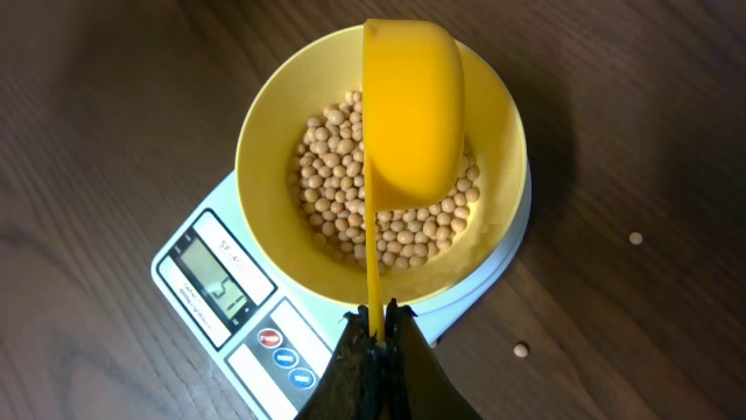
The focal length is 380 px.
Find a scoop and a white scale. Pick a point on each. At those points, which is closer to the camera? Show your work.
Scoop: pixel (413, 74), depth ≈ 10.5 cm
White scale: pixel (268, 328), depth ≈ 21.3 cm
Depths: 10.5 < 21.3
Closer to the camera: scoop
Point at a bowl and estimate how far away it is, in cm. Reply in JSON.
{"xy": [319, 74], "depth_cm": 17.4}
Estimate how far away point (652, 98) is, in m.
0.22
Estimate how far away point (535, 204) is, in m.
0.22
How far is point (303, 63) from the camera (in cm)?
16.7
